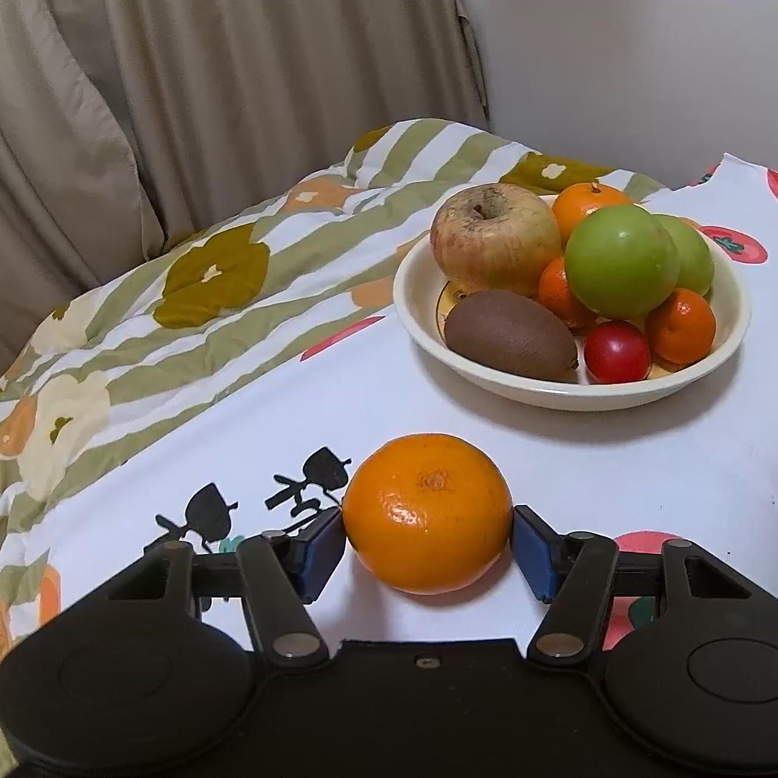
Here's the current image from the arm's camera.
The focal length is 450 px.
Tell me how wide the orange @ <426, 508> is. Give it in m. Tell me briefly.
The width across the orange @ <426, 508> works out to 0.05 m.
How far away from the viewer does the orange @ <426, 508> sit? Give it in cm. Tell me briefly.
From the lens, the orange @ <426, 508> is about 13 cm away.
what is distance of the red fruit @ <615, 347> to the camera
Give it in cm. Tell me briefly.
Looking through the camera, the red fruit @ <615, 347> is about 18 cm away.
